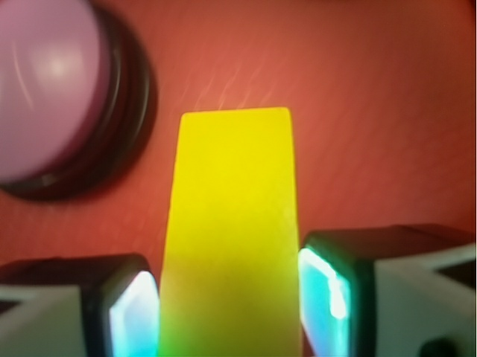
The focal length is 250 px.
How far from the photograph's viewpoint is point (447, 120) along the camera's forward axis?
4.95 inches

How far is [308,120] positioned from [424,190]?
73 mm

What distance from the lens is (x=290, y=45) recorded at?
0.128 metres

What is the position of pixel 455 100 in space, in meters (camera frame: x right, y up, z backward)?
(0.130, 0.047, -0.126)

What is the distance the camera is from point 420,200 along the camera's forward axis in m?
0.124

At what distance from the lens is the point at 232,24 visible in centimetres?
12.9

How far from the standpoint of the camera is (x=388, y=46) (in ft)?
0.419

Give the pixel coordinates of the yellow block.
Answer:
[232,231]

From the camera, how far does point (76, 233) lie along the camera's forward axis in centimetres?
12.6

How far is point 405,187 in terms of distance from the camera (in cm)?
12.5

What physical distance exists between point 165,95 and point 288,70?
2.61 inches

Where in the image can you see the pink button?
(45, 89)

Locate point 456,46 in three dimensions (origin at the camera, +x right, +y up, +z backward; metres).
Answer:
(0.138, 0.081, -0.127)

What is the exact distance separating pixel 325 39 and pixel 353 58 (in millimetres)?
19

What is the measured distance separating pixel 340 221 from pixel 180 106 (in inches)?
4.01

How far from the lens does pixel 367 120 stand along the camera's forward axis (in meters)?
0.126
